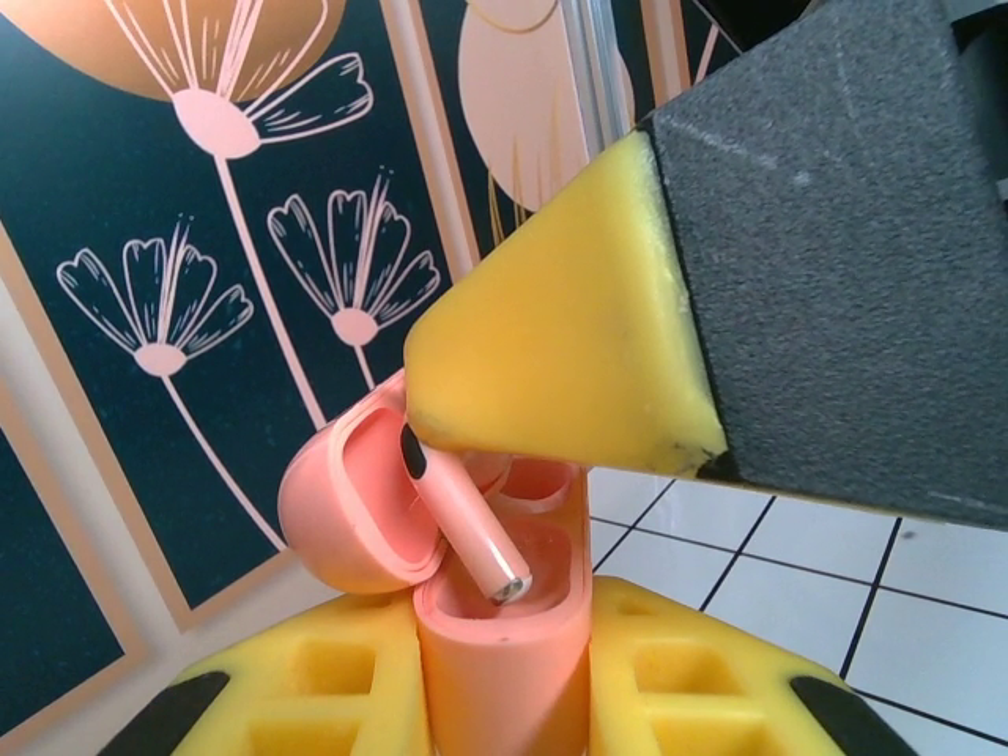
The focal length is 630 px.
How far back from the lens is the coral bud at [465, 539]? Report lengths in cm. That's 7.3 centimeters.
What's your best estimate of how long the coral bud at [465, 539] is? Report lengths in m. Looks like 0.025 meters.
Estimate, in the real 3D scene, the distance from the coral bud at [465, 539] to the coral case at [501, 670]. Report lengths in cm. That's roughly 1.5 centimeters.
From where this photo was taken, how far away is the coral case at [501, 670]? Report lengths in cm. Roughly 6.6 centimeters.
